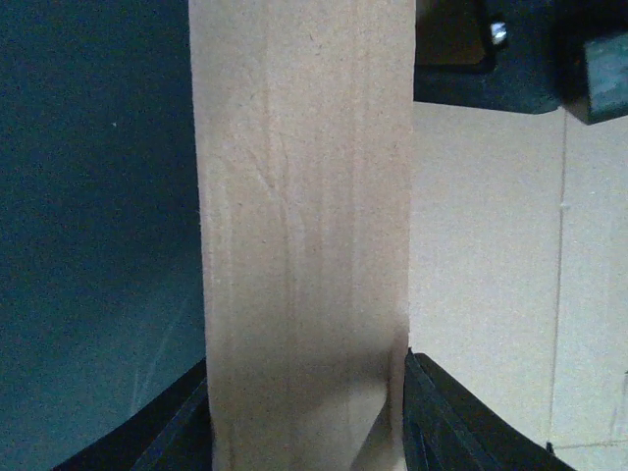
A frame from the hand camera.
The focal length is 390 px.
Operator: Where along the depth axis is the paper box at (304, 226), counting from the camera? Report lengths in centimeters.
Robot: 7.8 centimeters
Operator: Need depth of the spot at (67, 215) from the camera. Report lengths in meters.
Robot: 0.142 meters
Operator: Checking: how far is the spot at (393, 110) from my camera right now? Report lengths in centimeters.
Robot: 8.1 centimeters
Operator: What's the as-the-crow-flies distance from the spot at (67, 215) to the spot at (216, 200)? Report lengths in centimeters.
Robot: 10.0 centimeters
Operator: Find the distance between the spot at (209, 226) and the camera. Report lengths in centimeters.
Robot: 7.3 centimeters
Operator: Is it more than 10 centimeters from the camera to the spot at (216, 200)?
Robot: no
